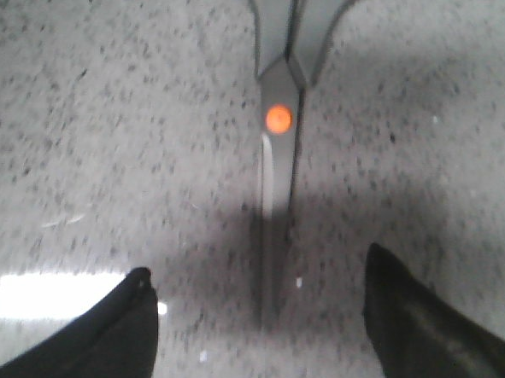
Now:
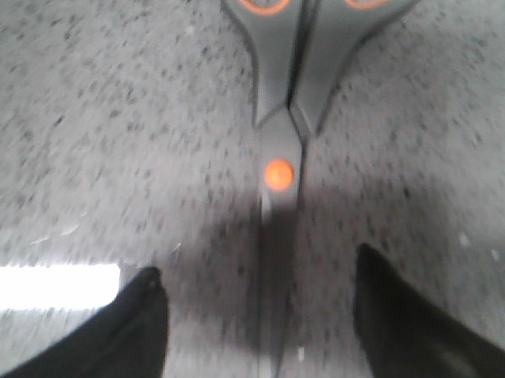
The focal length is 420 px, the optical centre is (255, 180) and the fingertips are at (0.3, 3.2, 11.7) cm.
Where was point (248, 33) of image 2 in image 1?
out of view
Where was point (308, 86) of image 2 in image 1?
[304, 40]
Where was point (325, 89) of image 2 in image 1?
[319, 41]
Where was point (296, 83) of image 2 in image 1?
[293, 36]
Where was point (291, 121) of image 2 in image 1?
[289, 70]
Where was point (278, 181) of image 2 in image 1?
[279, 125]
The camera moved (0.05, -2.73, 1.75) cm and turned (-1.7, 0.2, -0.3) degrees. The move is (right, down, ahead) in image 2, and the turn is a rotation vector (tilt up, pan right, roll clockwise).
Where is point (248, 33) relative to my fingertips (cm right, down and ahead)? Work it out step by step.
Match in image 1: out of view, so can't triangulate
Depth ≈ 14.8 cm
Right of the camera = (x - centre x) * depth / focal length = (248 - 255) * 14.8 / 420 = -0.2 cm
Down from the camera = (y - centre y) * depth / focal length = (33 - 180) * 14.8 / 420 = -5.2 cm
From the fingertips = (right, down, depth) - fingertips = (-0.2, -5.2, 14.8) - (0.3, 3.2, 11.7) = (-0.5, -8.4, 3.1) cm
Would closing now pinch that exact spot? no
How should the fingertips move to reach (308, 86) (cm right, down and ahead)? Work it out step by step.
Match in image 1: (304, 40)
Lens distortion: small
Corrected for the turn = (304, 40) rotated by (1.7, -0.2, 0.3) degrees = (304, 26)
Shift in y = 26 - 86 = -60 px
Pixels from centre = 26 - 180 = -154 px
Depth = (focal length * move down - pixels from centre * move ahead) / shift = (420 * (-2.73) - (-154) * 1.75) / (-60) = (-1146.6 - (-269.5)) / (-60) = -877.1 / (-60) = 14.6 cm
Right of the camera = (x - centre x) * depth / focal length = (308 - 255) * 14.6 / 420 = 1.8 cm
Down from the camera = (y - centre y) * depth / focal length = (86 - 180) * 14.6 / 420 = -3.3 cm
From the fingertips = (right, down, depth) - fingertips = (1.8, -3.3, 14.6) - (0.3, 3.2, 11.7) = (1.5, -6.5, 2.9) cm
Would closing now pinch that exact spot? no
